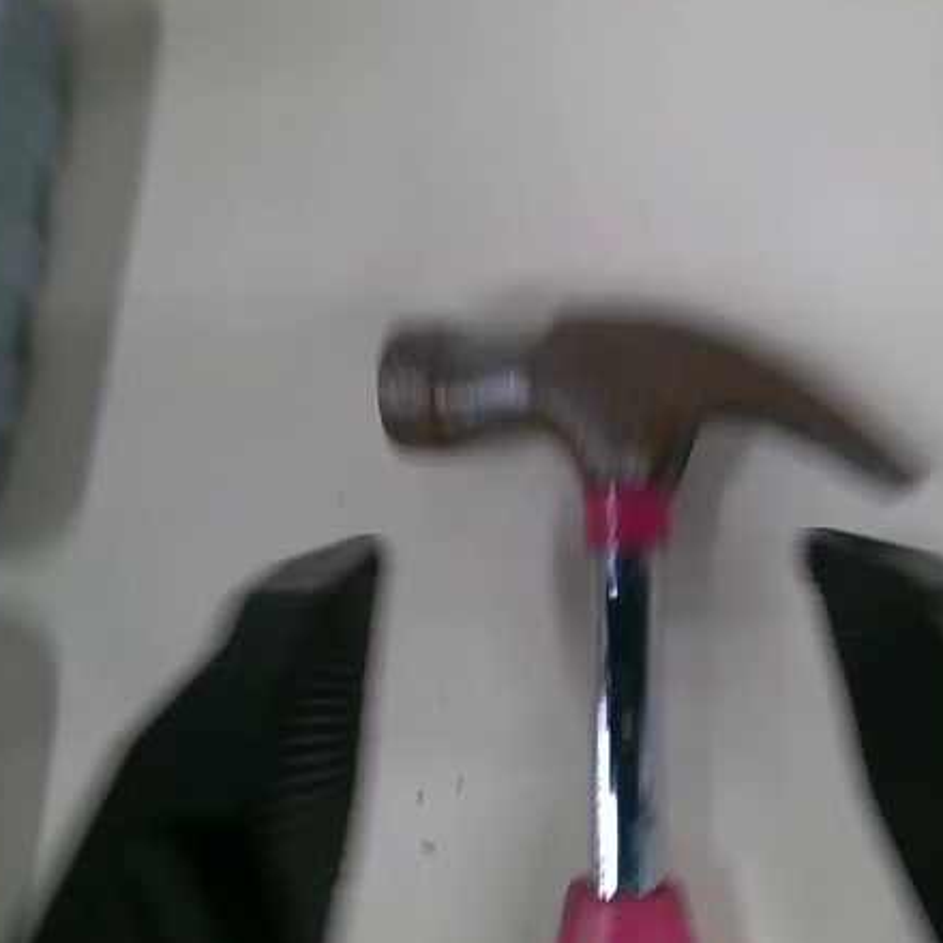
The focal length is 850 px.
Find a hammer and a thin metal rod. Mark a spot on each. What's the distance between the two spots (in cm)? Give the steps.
Hammer: at (620, 384), depth ≈ 11.5 cm
Thin metal rod: at (626, 811), depth ≈ 10.9 cm
Gap in the image plane ≈ 5.6 cm
Depth gap = 11.5 - 10.9 = 0.6 cm
Straight-line distance = sqrt(gap in the image plane^2 + depth gap^2) = sqrt(5.6^2 + 0.6^2) = 5.6 cm
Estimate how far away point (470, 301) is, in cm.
13.6
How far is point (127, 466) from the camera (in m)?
0.15
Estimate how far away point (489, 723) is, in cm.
12.3
